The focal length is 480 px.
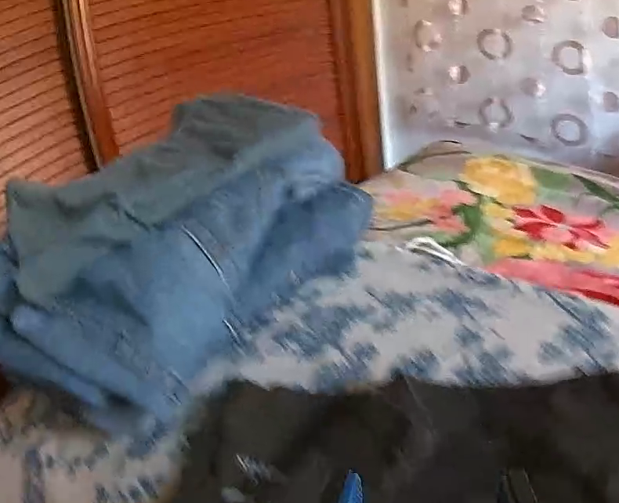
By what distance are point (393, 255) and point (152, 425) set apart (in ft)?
0.722

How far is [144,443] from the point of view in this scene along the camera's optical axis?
10.57 inches

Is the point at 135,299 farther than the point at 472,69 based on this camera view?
No

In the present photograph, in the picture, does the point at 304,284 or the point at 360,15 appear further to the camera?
the point at 360,15

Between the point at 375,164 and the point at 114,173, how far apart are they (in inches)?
47.39

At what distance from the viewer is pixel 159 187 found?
0.290 m

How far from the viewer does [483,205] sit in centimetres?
103.6

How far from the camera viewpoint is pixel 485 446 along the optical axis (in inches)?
8.09

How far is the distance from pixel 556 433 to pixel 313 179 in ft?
0.759

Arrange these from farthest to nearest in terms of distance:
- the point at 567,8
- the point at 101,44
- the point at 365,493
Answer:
the point at 567,8 → the point at 101,44 → the point at 365,493

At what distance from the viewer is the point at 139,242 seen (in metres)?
0.275

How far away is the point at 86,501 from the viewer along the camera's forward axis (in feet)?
0.778

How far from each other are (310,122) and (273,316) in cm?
13.7

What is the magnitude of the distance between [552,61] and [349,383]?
1874mm

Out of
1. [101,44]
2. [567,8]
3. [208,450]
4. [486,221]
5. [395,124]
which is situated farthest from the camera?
[395,124]

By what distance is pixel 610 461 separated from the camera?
0.558 feet

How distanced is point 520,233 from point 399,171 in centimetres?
44.4

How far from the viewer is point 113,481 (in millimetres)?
247

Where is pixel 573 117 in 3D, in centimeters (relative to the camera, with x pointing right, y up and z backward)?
(100.1, 59.1, -171.5)

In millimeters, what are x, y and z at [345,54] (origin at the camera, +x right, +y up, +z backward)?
(69, 522, -1221)

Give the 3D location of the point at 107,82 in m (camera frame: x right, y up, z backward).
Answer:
(-0.357, 0.304, -0.767)

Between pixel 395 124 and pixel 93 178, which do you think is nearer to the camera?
pixel 93 178

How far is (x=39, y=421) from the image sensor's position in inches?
12.14
